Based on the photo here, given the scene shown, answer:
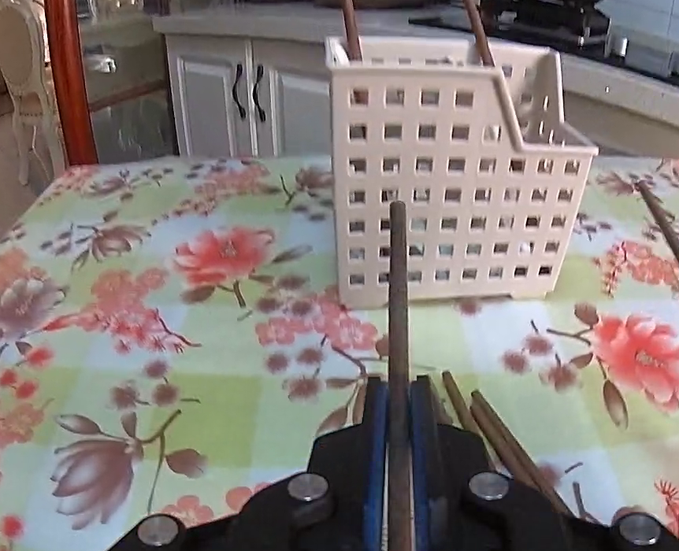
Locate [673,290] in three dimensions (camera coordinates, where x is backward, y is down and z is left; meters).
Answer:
(-0.302, 0.012, -0.248)

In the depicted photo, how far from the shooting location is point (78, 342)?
276 millimetres

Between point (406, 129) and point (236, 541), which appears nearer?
point (236, 541)

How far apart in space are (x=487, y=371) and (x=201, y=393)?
154 mm

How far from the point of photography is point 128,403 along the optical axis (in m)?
0.24

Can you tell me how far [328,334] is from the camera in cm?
28.1

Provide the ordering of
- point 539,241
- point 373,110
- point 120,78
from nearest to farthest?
point 373,110, point 539,241, point 120,78

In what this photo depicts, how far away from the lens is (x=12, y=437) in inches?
8.46

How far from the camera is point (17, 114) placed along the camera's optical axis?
2.01 meters

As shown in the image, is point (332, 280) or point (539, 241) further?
point (332, 280)

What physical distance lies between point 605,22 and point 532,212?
2.609 ft

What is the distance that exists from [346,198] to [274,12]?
0.88 m

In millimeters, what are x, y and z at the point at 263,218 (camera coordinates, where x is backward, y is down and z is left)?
(-389, -46, 62)

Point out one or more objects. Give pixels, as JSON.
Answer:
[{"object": "dark wooden chopstick", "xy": [398, 307]}]

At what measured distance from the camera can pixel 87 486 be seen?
19.6cm

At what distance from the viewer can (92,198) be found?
0.43 meters

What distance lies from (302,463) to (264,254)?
0.17 metres

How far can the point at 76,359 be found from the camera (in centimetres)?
26.5
